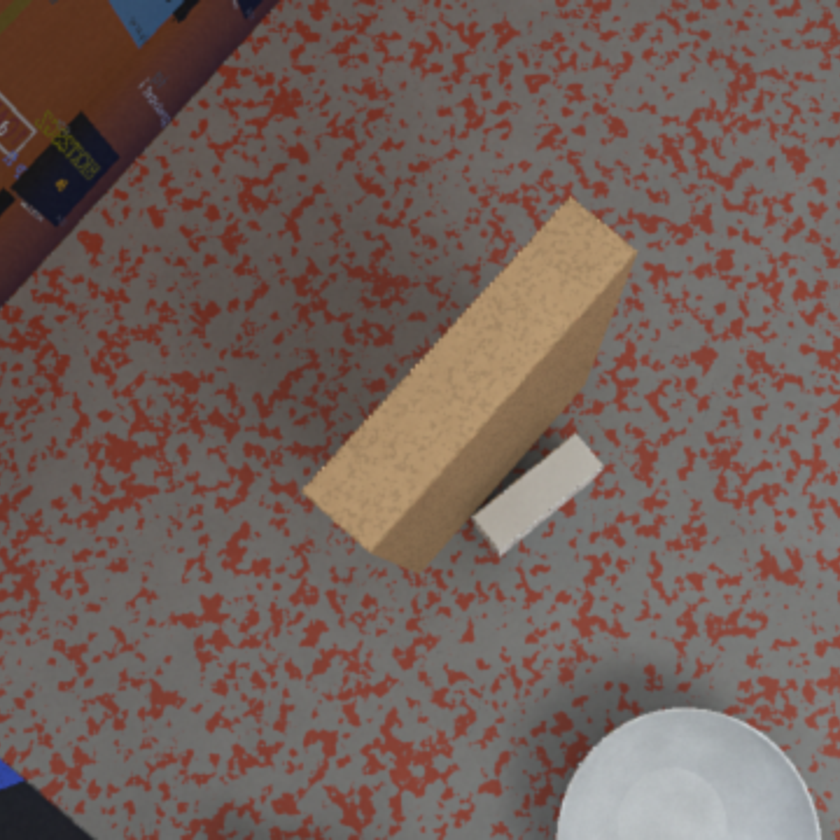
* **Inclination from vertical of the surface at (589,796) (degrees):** 42°
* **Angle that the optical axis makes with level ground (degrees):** 78°
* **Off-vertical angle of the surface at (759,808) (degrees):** 47°
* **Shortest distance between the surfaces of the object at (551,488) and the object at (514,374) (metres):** 0.005 m
